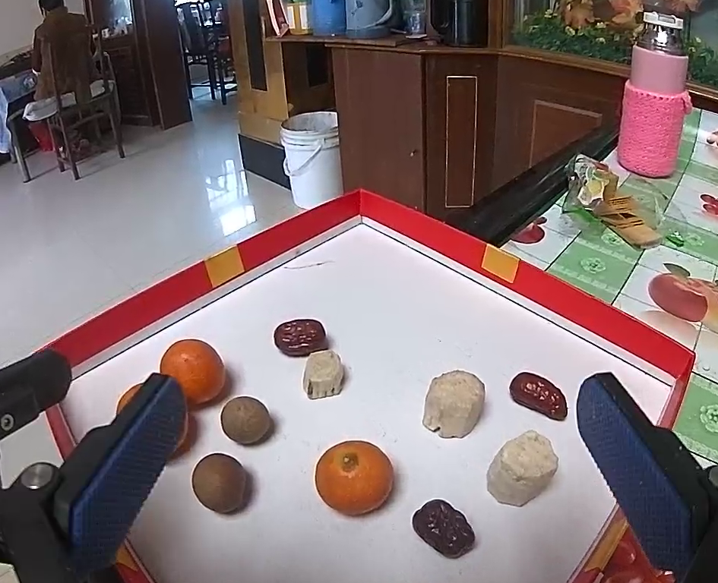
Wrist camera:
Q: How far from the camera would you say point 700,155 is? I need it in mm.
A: 486
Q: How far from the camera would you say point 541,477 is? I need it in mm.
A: 167
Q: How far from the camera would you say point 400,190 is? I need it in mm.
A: 1683
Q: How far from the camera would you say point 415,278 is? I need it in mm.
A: 304
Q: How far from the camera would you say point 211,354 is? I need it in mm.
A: 220
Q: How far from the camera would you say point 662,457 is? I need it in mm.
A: 69
